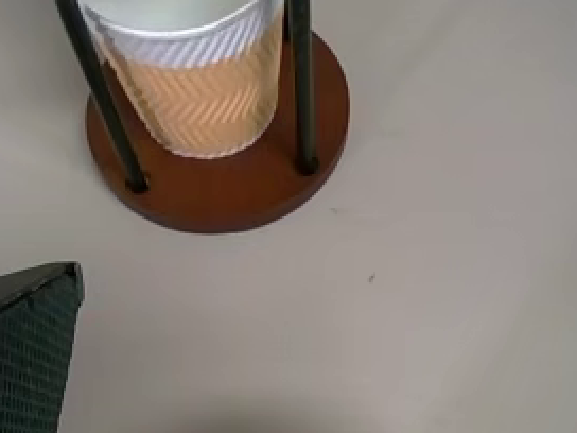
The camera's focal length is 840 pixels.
> Is point (334, 283) less than 70 cm away from where the picture was taken? True or false?
True.
> Which one is more in the foreground, point (387, 204) or the cup at (191, 54)?
cup at (191, 54)
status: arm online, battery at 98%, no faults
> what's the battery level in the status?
The battery is at 98%.
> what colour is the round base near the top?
reddish brown
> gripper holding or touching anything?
nothing that can be seen
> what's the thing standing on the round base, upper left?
a paper cup
